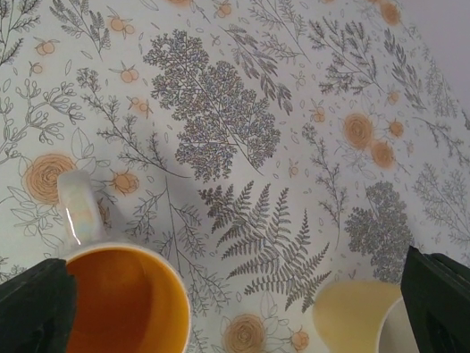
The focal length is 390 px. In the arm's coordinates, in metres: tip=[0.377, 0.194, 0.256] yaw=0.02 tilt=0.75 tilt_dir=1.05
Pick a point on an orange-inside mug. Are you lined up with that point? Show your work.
Orange-inside mug: at (133, 306)
Where the gripper would land if it went straight down: (123, 234)
Error right in the picture ≈ 0.009 m
Error up in the picture ≈ -0.055 m
Picture right, in the arm's axes = (cos(yaw), sin(yaw)) = (cos(0.02), sin(0.02)) = (1.000, 0.020)
Picture up, in the arm's axes = (-sin(yaw), cos(yaw)) = (-0.020, 1.000)
Move = error right · picture right + error up · picture up = 0.009 · (1.000, 0.020) + (-0.055) · (-0.020, 1.000) = (0.010, -0.055) m
Goal = tip + move = (0.377, 0.194) + (0.010, -0.055) = (0.387, 0.139) m
Length of the move = √(0.010² + (-0.055)²) = 0.056 m
Lined up (within 0.02 m)? 0.056 ≥ 0.02, so no
